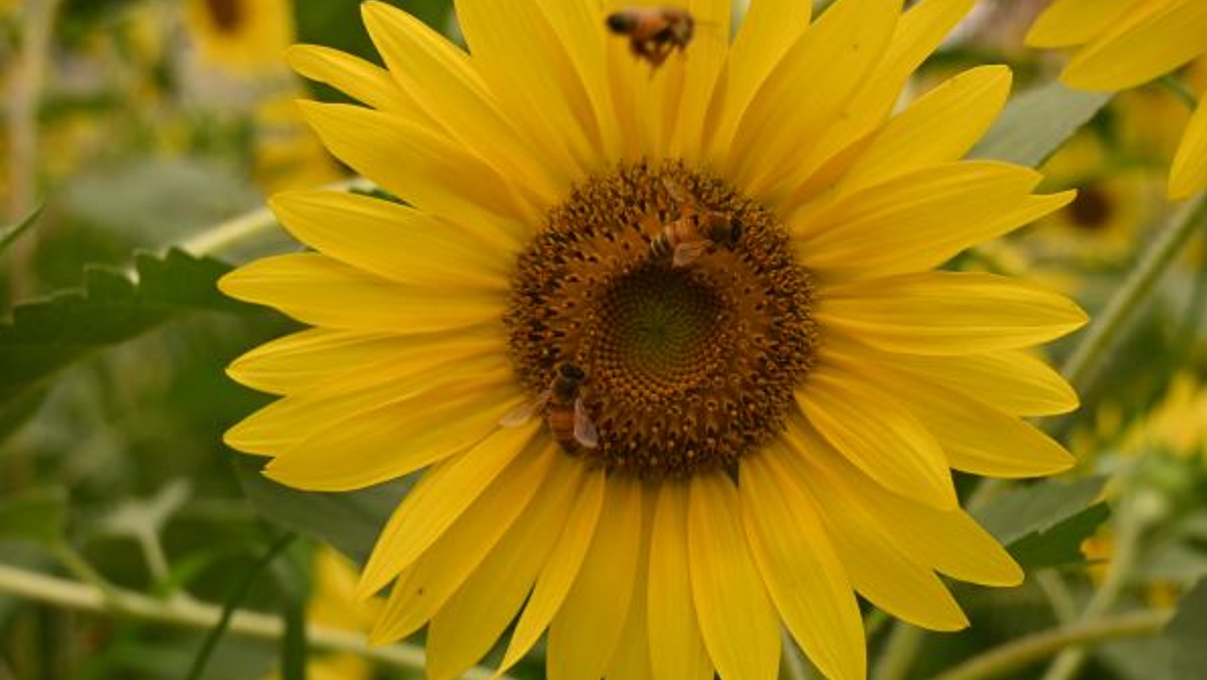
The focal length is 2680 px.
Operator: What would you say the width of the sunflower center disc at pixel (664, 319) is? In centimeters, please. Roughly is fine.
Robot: roughly 5 centimeters
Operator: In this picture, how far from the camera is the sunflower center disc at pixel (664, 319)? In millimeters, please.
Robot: roughly 432 millimeters
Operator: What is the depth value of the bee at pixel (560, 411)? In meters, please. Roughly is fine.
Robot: roughly 0.41 meters
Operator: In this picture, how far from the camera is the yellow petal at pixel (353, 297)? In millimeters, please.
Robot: roughly 390 millimeters
